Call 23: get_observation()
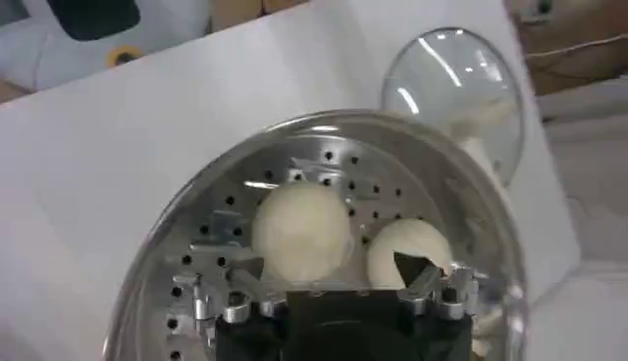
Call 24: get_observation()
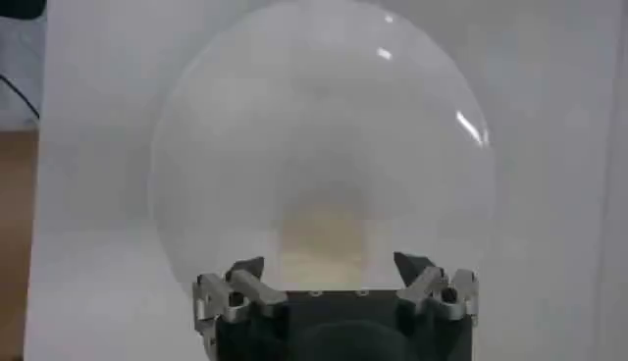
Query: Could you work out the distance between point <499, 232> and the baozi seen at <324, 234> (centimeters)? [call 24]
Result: 20.1
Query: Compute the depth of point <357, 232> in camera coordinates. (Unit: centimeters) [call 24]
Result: 30.3
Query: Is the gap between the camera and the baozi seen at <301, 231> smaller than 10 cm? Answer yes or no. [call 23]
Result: No
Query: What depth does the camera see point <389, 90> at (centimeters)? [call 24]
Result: 29.9
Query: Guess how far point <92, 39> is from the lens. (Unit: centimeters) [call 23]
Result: 74.7
